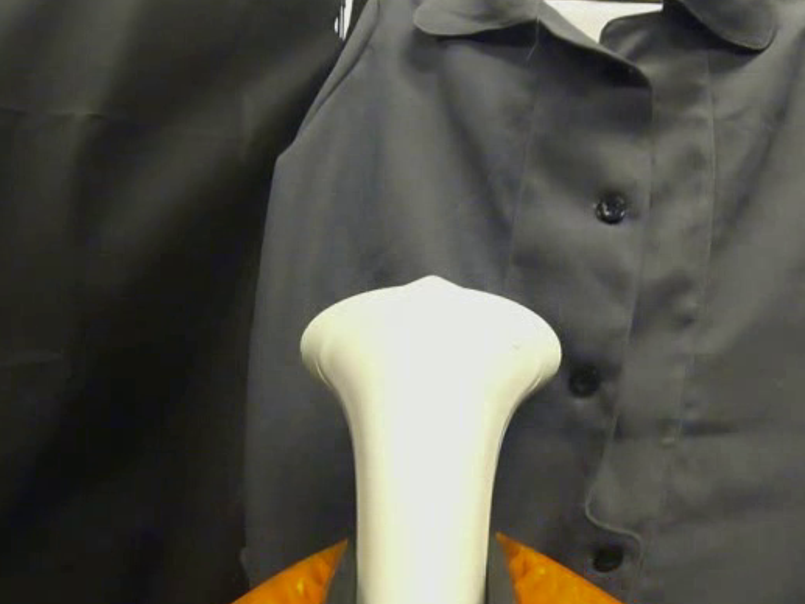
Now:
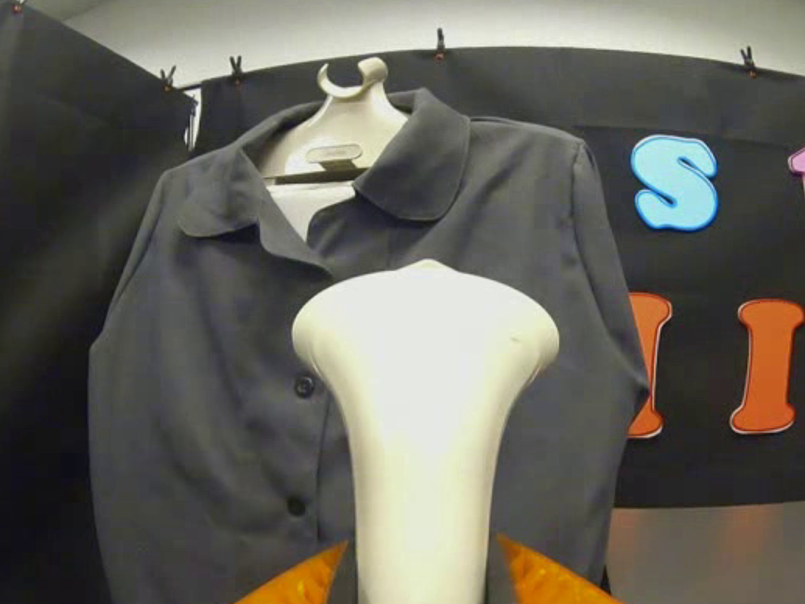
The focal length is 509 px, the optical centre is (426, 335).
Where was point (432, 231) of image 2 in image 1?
[757, 59]
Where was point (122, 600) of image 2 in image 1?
[260, 517]
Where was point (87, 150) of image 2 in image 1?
[237, 24]
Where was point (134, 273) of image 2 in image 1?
[336, 88]
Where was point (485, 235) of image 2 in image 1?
out of view
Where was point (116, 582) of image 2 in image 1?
[255, 492]
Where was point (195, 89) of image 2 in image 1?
out of view
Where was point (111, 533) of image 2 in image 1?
[265, 418]
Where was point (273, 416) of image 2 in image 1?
[564, 245]
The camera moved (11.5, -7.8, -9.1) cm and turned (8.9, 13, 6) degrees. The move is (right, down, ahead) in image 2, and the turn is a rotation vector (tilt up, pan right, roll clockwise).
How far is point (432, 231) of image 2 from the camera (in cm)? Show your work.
Match in image 1: (757, 59)
Lens distortion: too large to triangulate
Depth by eye ≈ 36.2 cm
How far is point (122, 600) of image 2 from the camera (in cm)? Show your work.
Match in image 1: (260, 517)
Lens distortion: too large to triangulate
Depth by eye ≈ 32.0 cm
